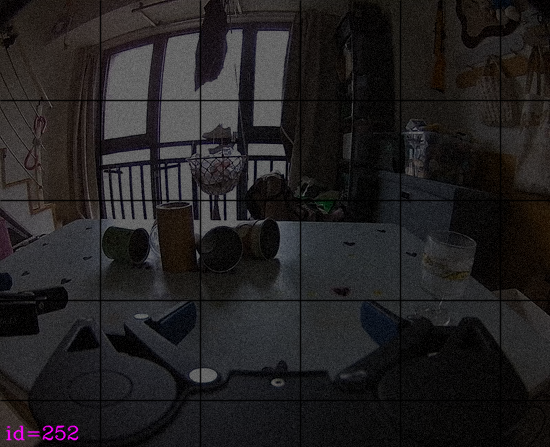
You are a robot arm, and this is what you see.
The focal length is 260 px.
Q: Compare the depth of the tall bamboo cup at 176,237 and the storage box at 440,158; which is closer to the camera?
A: The tall bamboo cup.
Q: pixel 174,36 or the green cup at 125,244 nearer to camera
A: The green cup at 125,244.
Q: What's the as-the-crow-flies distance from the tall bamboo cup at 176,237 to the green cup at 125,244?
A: 113 mm.
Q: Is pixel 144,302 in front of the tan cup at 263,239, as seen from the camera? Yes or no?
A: Yes.
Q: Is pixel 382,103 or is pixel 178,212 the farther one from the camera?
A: Pixel 382,103.
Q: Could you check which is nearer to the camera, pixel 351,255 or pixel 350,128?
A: Pixel 351,255.
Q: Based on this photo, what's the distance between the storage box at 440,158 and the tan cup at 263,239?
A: 895 mm.
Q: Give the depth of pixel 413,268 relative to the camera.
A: 477 mm.
